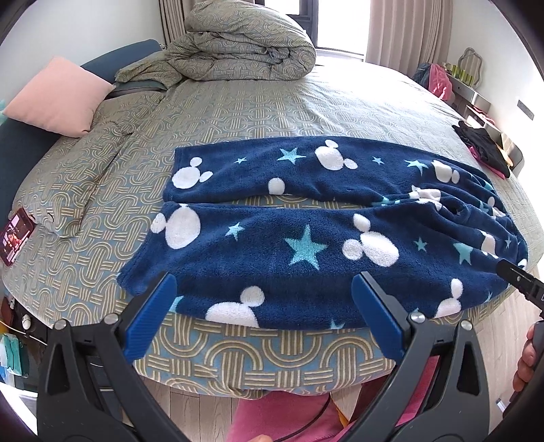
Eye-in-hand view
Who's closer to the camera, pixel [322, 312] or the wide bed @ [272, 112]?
pixel [322, 312]
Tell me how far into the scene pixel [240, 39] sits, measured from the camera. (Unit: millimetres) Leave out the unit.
646
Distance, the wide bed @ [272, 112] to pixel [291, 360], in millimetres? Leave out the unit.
580
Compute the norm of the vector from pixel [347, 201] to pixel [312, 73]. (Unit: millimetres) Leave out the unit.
877
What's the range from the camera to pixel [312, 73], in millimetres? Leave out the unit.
850
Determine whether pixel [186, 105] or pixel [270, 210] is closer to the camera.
pixel [270, 210]
